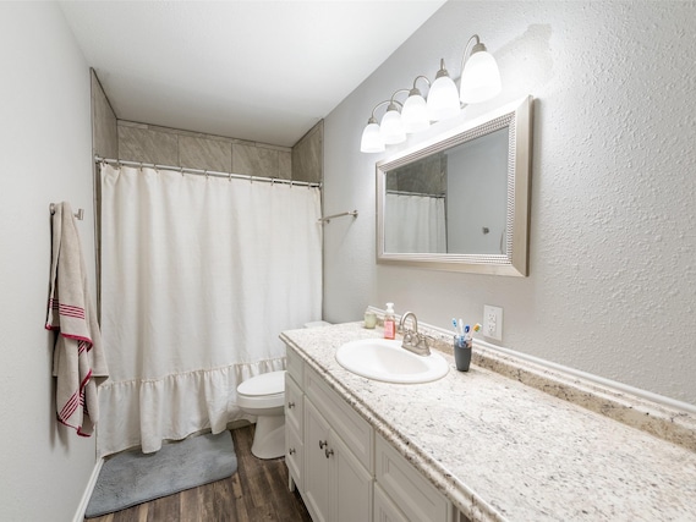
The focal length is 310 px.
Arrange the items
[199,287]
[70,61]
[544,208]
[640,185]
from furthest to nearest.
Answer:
[199,287] → [70,61] → [544,208] → [640,185]

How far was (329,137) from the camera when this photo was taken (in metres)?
2.34

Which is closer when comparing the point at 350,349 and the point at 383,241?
the point at 350,349

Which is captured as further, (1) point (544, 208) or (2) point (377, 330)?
(2) point (377, 330)

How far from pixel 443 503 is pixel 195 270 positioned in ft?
6.50

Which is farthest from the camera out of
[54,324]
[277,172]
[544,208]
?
[277,172]

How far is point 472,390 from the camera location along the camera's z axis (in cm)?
97

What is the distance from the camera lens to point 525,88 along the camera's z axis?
1.04 metres

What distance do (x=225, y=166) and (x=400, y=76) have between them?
1856mm

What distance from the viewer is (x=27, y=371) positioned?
1.01 meters

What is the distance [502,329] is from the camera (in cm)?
111

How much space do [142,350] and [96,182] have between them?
107 centimetres

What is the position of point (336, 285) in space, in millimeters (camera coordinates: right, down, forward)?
(-80, 181, 2325)

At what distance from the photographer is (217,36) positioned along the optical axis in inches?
60.0

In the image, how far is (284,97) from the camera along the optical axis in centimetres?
211

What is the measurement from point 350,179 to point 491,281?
1.23m

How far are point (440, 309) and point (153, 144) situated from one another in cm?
263

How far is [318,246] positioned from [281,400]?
1169 mm

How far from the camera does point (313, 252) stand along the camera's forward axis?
2.52 m

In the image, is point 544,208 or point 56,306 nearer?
point 544,208

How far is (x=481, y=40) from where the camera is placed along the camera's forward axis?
118cm

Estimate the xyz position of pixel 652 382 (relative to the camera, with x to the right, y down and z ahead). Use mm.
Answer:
(742, 295, 758)

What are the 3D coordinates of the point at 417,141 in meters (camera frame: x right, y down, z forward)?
(0.33, -0.57, 1.49)
